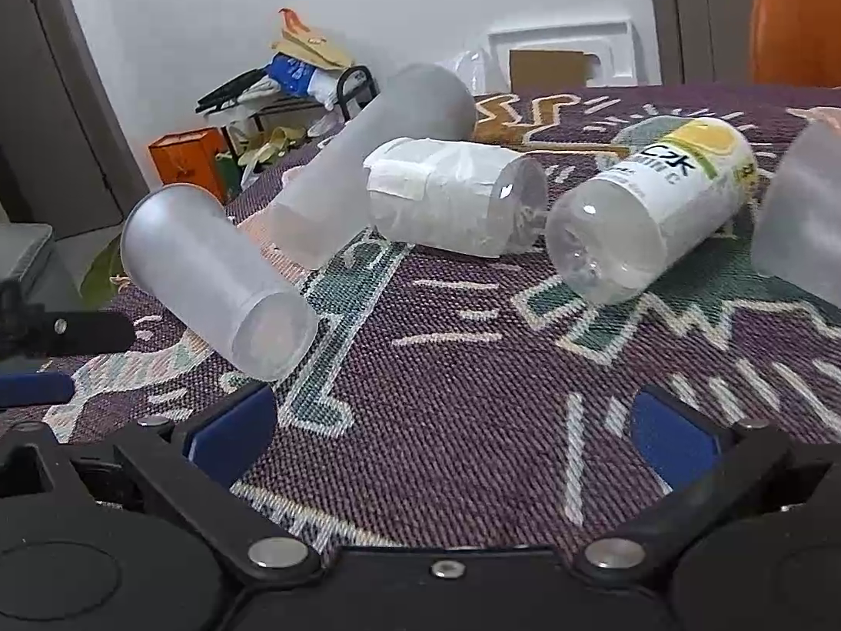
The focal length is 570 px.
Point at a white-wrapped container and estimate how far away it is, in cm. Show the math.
Position in the image: (472, 198)
Endpoints: (446, 249), (461, 142)
Apparent size = sqrt((461 - 446)^2 + (249 - 142)^2) = 108 px
Physical size ≈ 6.3 cm
Depth = focal length * physical size / apparent size = 570 * 6.3 / 108 = 33.2 cm
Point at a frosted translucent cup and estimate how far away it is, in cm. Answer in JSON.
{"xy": [182, 251], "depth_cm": 31.4}
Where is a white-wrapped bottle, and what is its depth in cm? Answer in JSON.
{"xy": [617, 230], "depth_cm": 25.6}
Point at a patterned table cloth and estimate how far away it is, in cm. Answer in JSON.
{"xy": [455, 403], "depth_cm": 25.0}
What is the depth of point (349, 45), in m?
1.885
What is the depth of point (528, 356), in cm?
26.3
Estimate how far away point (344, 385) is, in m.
0.277
